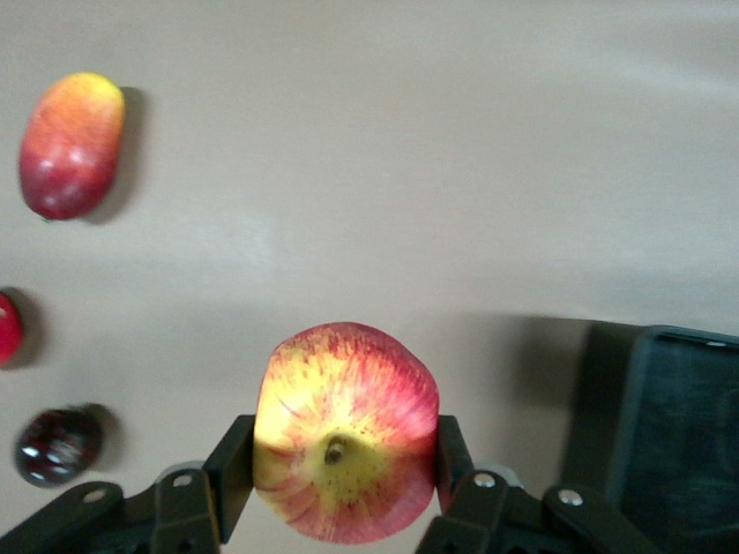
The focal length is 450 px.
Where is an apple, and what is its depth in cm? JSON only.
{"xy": [344, 431], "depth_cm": 13.6}
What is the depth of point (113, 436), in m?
0.393
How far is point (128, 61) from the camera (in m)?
0.380
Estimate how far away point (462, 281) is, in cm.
35.8
